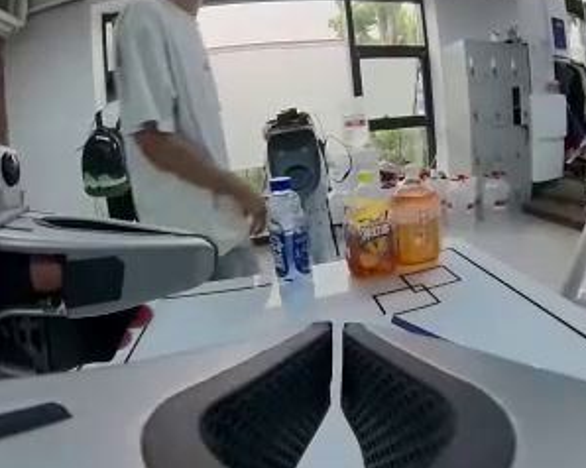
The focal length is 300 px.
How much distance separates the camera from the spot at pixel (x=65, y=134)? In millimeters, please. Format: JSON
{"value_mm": 2528}
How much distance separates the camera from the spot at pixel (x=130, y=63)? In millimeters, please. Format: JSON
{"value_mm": 566}
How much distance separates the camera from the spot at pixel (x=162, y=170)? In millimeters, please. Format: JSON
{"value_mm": 681}
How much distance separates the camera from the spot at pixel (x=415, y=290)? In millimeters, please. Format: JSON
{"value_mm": 501}
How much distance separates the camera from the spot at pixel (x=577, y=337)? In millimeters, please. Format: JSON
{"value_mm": 289}
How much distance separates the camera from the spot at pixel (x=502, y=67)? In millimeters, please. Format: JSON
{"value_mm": 2241}
